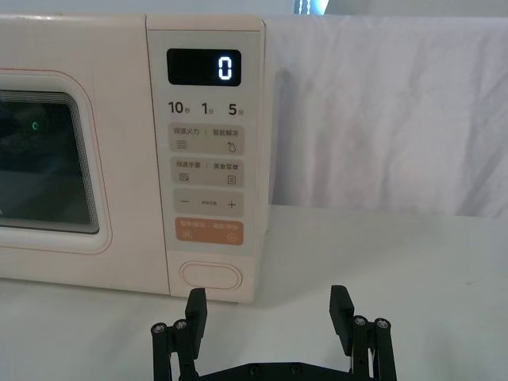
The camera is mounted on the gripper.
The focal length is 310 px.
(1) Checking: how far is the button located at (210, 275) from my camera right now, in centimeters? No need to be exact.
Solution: Looks like 29 centimeters.
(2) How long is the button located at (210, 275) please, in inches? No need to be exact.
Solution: It's 2 inches long.
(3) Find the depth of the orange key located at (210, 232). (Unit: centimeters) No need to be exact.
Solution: 27 centimeters, roughly.
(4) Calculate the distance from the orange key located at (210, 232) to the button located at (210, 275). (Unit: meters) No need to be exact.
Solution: I'd say 0.05 meters.
